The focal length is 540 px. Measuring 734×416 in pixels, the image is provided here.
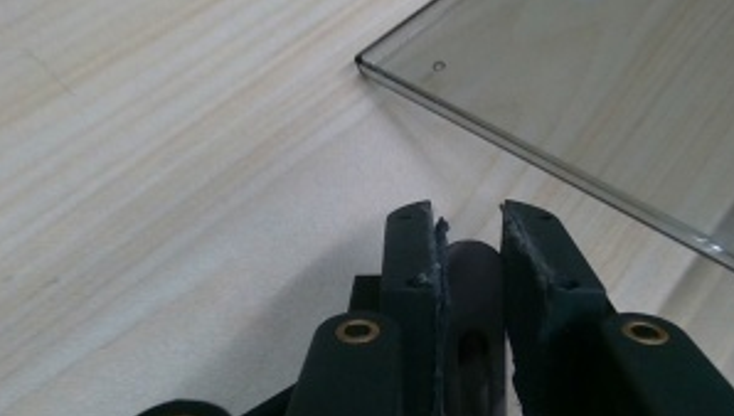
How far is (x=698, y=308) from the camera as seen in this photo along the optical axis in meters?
0.119

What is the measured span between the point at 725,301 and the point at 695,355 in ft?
0.245

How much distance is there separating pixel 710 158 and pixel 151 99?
14.8cm

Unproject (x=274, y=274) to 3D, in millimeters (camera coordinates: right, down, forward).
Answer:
(-20, 15, 122)

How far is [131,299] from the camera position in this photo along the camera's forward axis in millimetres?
119

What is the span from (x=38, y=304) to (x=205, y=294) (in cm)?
3.4

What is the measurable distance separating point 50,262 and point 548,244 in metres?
0.104

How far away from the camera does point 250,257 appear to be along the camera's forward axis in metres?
0.123

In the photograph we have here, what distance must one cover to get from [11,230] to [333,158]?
7.2 centimetres

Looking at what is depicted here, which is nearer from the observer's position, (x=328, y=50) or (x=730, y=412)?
(x=730, y=412)

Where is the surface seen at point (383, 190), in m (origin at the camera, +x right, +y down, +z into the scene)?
(0.004, -0.004, 0.131)

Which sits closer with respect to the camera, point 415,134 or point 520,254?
point 520,254

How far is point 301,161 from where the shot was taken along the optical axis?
0.134m

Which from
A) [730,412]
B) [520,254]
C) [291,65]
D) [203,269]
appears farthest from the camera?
[291,65]

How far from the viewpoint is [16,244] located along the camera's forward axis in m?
0.123

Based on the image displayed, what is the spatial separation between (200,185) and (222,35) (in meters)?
0.046

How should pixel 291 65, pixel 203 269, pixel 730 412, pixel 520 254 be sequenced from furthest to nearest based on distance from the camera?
pixel 291 65 > pixel 203 269 > pixel 520 254 > pixel 730 412

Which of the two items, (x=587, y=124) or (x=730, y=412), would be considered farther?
(x=587, y=124)

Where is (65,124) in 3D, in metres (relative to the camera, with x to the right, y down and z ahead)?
(-0.072, -0.020, 0.137)

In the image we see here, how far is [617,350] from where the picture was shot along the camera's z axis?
0.209 ft

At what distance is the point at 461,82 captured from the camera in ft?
0.478

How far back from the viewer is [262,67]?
0.478ft

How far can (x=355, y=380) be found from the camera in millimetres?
62
